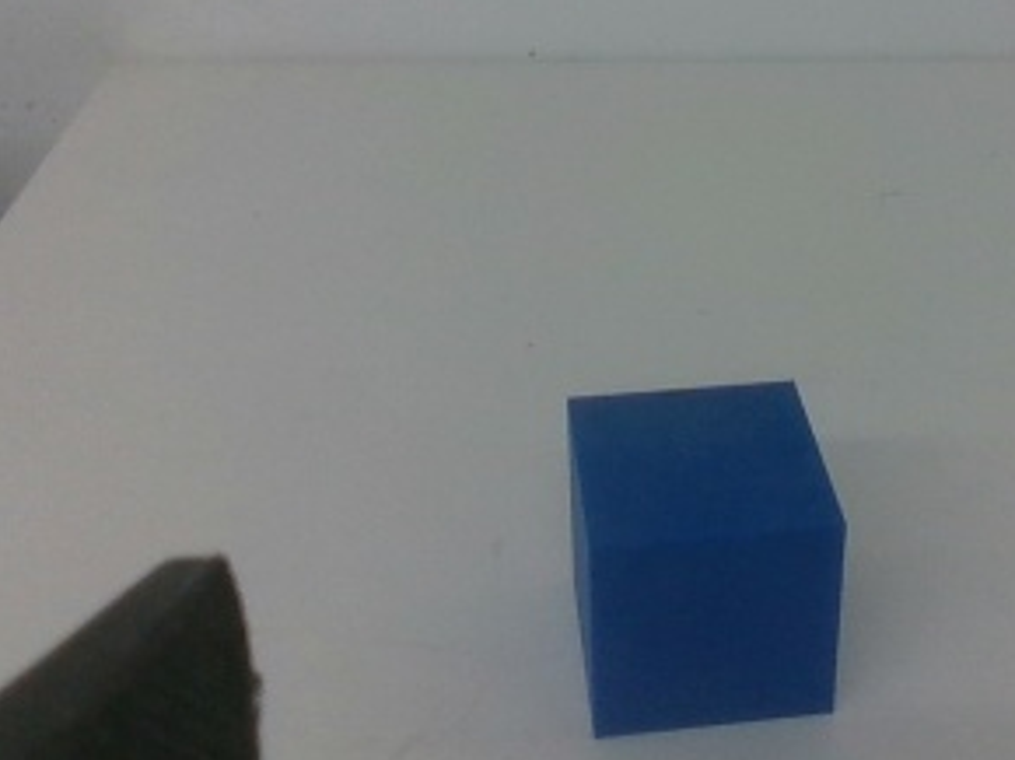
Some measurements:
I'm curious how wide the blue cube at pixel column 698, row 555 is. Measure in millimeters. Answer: 53 mm.
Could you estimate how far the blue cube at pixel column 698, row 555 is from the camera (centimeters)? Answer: 30.6 cm.
